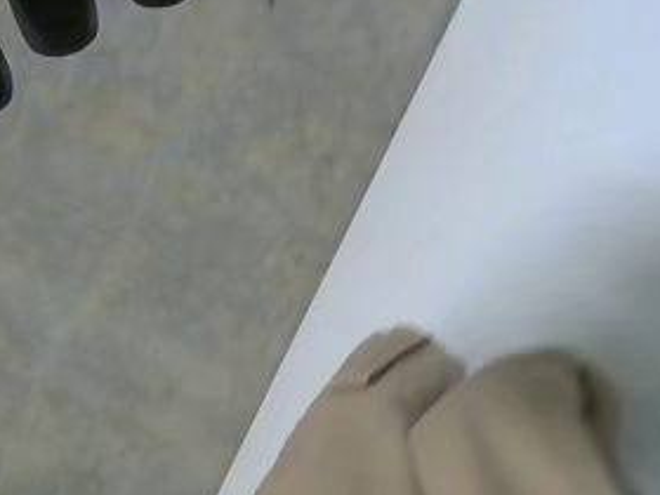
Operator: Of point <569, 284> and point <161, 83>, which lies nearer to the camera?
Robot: It looks like point <569, 284> is nearer.
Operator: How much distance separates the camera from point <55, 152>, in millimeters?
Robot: 533 mm, roughly.
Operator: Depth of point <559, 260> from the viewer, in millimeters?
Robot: That's 310 mm.
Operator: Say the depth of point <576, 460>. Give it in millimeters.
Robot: The depth is 198 mm.
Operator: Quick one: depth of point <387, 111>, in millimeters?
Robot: Estimated at 567 mm.
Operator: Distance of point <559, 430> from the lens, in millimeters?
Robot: About 203 mm.
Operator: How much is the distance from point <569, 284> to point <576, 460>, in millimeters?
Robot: It comes to 107 mm.
